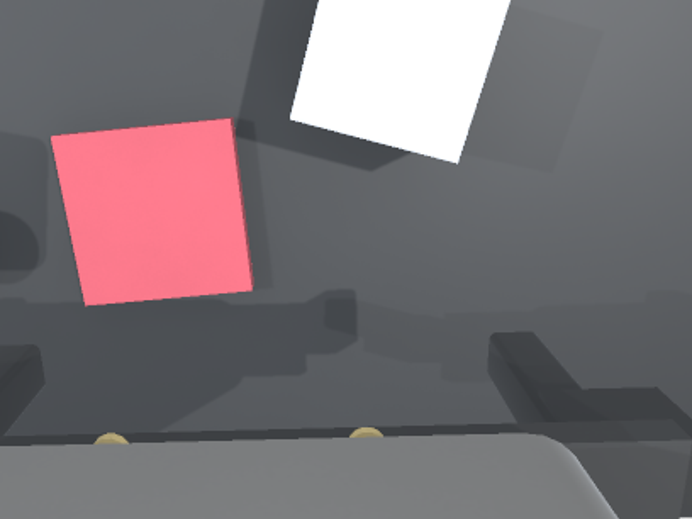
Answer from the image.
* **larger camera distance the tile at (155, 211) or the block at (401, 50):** The tile
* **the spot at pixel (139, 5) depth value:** 0.183 m
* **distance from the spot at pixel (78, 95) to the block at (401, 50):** 0.105 m
